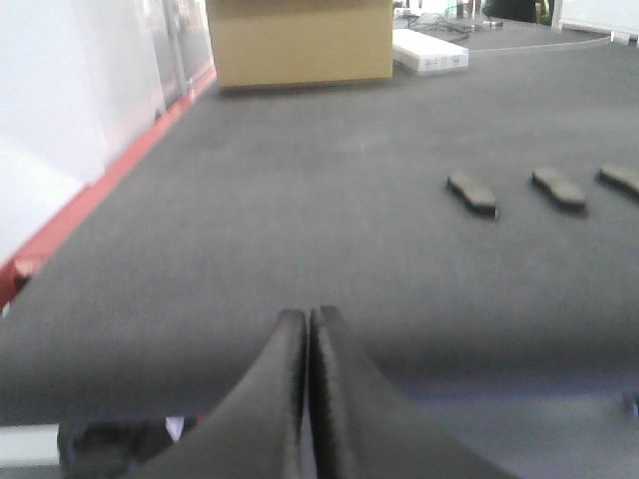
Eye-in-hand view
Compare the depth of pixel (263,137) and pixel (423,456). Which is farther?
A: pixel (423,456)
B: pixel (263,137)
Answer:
B
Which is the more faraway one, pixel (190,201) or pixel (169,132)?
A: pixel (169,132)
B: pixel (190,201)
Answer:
A
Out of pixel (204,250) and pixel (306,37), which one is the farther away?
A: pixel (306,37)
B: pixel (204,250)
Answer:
A
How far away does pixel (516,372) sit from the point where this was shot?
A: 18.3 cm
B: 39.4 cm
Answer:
B
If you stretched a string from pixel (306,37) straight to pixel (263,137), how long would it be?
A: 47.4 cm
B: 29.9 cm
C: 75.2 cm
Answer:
A
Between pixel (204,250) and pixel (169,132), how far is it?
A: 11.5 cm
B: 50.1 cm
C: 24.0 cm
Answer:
B
